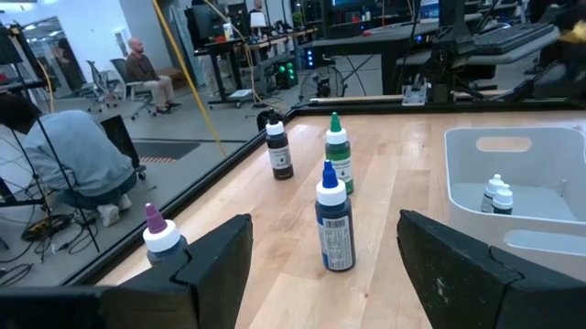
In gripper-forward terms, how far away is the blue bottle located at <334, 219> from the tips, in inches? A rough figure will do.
6
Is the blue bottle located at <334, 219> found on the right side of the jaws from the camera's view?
Yes
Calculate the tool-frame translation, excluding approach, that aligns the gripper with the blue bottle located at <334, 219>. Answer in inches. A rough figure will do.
1 right and 3 down
